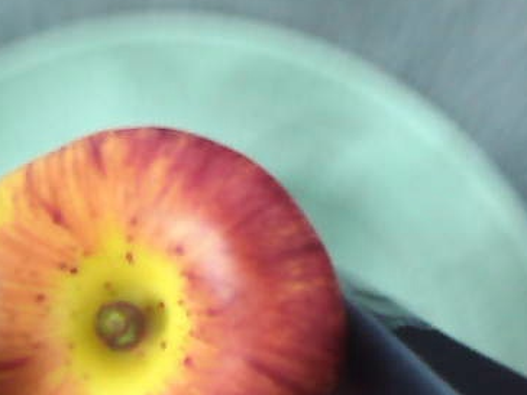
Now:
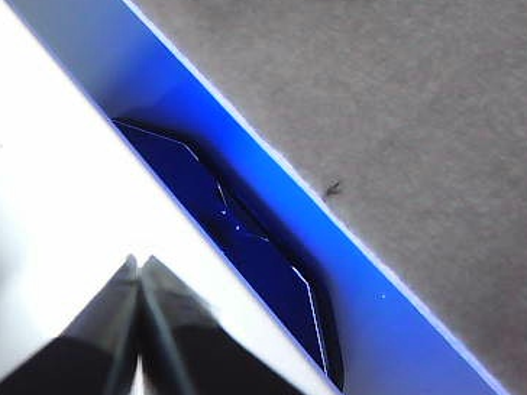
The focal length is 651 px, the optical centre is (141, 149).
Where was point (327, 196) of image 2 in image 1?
out of view
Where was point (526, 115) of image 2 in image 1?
out of view
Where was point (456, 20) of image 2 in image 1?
out of view
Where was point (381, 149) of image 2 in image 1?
out of view
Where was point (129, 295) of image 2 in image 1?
on the gripper
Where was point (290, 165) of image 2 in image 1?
out of view
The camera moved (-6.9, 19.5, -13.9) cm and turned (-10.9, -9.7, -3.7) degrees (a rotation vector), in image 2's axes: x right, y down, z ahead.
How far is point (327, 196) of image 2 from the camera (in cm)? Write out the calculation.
Match in image 1: out of view, so can't triangulate
Estimated depth ~ 30.3 cm
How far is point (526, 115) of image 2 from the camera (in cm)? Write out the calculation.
Match in image 1: out of view, so can't triangulate
Estimated depth ~ 28.3 cm
